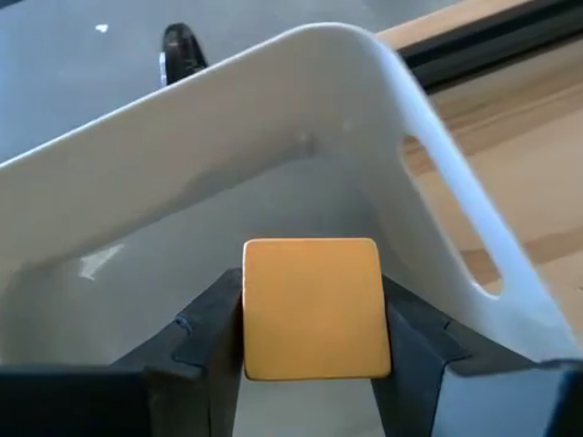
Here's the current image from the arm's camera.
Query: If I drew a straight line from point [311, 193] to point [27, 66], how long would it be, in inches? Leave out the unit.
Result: 59.6
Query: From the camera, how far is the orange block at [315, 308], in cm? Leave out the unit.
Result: 8.3
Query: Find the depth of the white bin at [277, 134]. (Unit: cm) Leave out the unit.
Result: 17.6
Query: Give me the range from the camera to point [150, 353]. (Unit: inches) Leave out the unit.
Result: 2.4
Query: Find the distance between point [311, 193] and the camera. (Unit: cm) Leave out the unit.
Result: 19.4
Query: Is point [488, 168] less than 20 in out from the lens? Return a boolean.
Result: true
